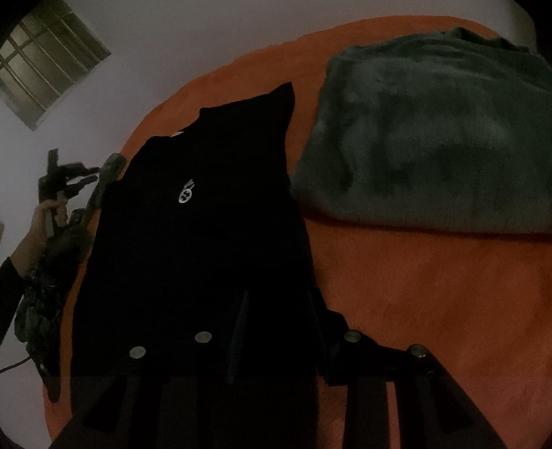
Camera distance of the spot at (365, 300)?
About 139 mm.
What depth does the camera see the spot at (429, 116) at?
About 128 mm.
Depth check: which is nearer the camera, the spot at (447, 252) or the spot at (340, 171)?
The spot at (447, 252).
Which sits further from the lens, the spot at (348, 133) or the spot at (291, 137)?
The spot at (291, 137).
In this picture, how far from the camera is the spot at (315, 260)?
About 168 mm.
